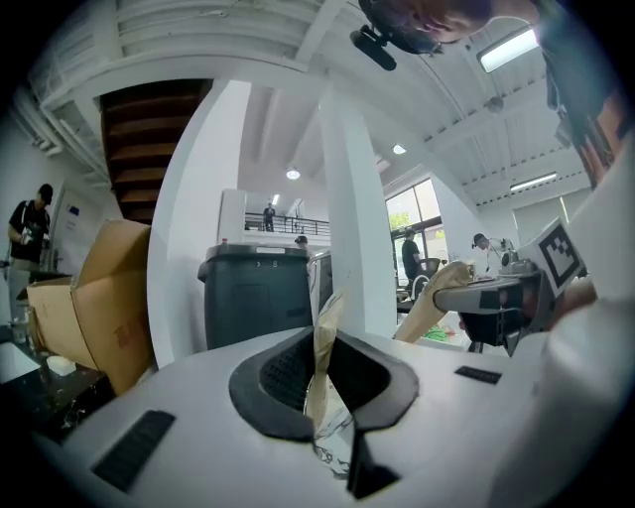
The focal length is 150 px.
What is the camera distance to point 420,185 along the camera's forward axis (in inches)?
197.76

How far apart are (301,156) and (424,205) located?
5197 mm

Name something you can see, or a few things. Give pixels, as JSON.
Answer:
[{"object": "tan paper packet", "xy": [324, 326]}]

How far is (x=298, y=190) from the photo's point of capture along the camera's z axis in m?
6.37

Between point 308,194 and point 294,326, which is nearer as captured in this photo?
point 294,326

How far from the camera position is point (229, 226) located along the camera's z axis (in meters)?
1.48

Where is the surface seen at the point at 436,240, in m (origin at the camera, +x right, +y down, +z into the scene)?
(4.356, -0.443, 4.690)

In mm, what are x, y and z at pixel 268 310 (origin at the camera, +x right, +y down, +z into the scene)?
(-229, 265, 642)

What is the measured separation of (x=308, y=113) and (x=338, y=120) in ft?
14.70

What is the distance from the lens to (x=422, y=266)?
1.48 meters

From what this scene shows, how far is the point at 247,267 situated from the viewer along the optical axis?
62.7 centimetres

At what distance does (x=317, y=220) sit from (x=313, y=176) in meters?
2.12

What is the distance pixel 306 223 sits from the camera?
669.5cm

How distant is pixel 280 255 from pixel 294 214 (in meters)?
6.22

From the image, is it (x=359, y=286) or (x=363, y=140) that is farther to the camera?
(x=363, y=140)

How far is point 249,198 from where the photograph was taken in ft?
19.56

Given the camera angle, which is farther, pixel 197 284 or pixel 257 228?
pixel 257 228

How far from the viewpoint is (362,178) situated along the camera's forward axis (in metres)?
0.67
